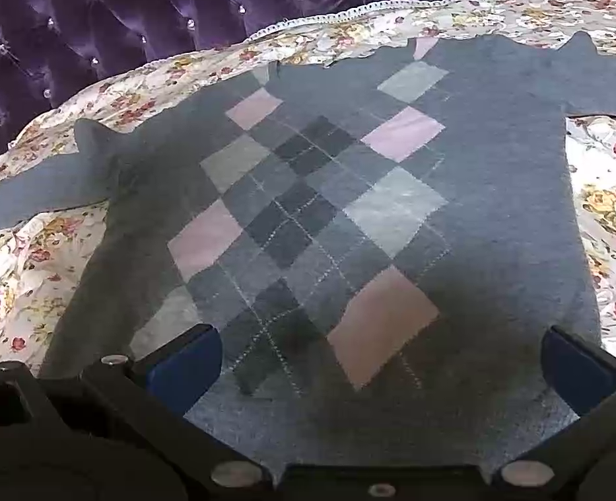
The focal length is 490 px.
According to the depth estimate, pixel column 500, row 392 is 7.6 inches from the camera.
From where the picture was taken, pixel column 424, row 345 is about 8.8 inches away.
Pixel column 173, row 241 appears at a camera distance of 14.1 inches.
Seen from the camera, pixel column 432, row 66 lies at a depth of 17.2 inches.
